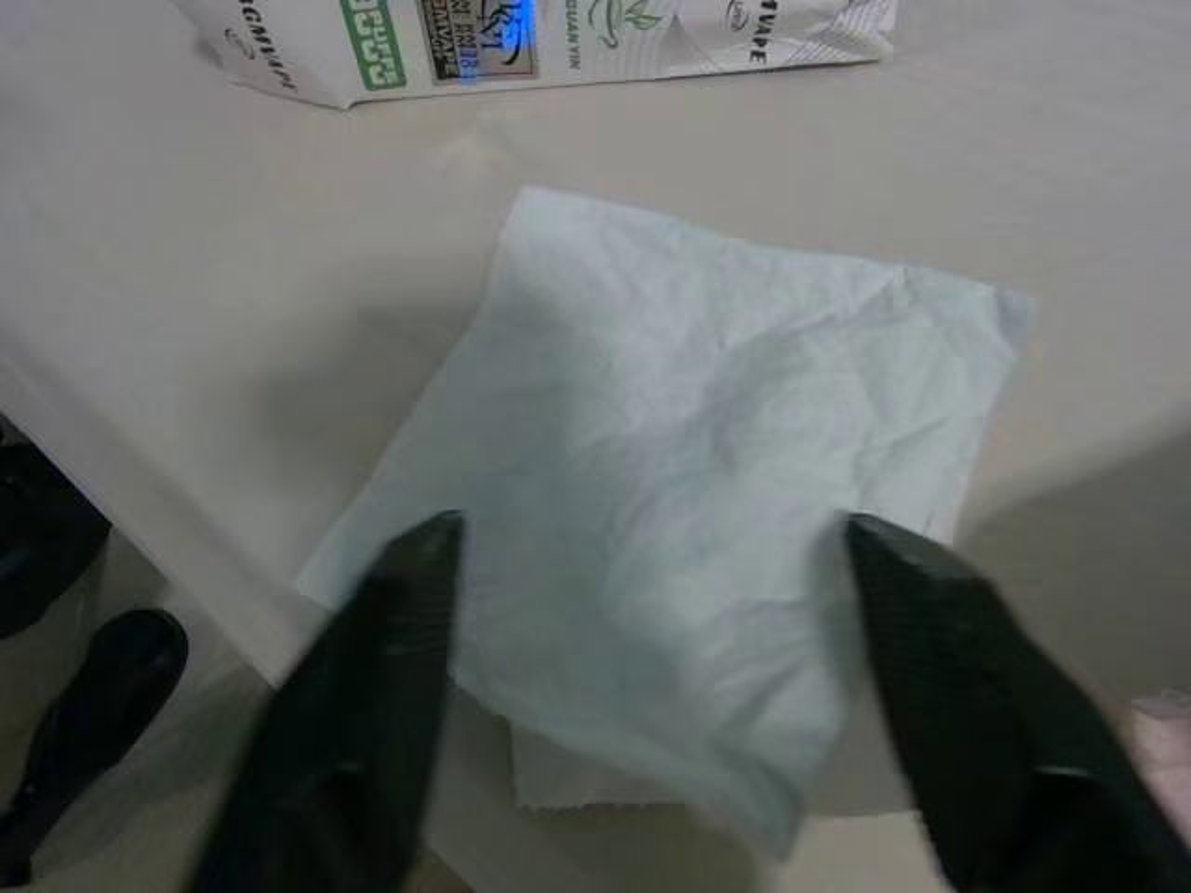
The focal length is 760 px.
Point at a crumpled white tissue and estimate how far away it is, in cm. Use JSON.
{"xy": [698, 510], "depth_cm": 12.1}
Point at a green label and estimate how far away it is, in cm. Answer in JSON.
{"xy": [373, 43], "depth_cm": 16.9}
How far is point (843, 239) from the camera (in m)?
0.16
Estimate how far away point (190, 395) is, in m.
0.15
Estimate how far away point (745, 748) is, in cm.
10.3
